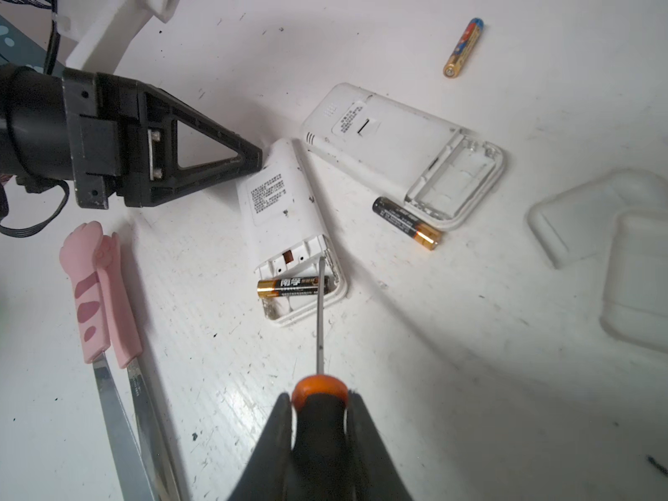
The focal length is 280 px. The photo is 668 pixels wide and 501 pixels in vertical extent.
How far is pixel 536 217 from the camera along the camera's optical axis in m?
0.15

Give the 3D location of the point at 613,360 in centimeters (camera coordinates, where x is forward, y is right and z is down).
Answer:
(12.0, 11.2, 4.1)

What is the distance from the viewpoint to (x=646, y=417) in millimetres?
112

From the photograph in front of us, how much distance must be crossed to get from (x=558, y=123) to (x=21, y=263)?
520 mm

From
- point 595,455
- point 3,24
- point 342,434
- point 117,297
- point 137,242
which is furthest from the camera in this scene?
point 3,24

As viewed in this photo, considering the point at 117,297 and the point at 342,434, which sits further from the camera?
the point at 117,297

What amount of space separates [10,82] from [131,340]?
159mm

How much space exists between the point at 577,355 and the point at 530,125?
116 millimetres

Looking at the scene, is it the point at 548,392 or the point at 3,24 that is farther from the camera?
the point at 3,24

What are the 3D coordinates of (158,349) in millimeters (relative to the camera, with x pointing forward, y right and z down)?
(199, -128, 67)

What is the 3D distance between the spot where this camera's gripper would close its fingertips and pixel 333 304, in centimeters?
7.5

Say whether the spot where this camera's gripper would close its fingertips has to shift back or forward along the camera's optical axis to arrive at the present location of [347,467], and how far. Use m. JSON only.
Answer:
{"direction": "back", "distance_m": 0.030}

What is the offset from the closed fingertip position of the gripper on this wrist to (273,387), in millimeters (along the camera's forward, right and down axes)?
(67, -29, 25)

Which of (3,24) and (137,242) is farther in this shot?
(3,24)

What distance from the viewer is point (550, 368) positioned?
0.13 m

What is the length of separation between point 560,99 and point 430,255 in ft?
0.37

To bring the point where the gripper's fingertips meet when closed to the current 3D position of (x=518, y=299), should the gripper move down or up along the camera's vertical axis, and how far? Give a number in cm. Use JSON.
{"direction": "up", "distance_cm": 2.7}

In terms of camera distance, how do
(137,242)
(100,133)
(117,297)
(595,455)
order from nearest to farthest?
(595,455), (100,133), (117,297), (137,242)

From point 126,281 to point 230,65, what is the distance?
23.8 cm

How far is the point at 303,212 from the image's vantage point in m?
0.18

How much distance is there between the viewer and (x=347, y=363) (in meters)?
0.15

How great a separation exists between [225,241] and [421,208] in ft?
0.47

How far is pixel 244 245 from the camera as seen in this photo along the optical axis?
20.5 centimetres

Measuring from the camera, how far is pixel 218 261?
0.682 ft

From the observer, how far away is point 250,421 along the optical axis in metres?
0.16

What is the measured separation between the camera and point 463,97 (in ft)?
0.61

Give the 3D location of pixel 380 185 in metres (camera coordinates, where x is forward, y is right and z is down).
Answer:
(0.170, 0.027, -0.036)
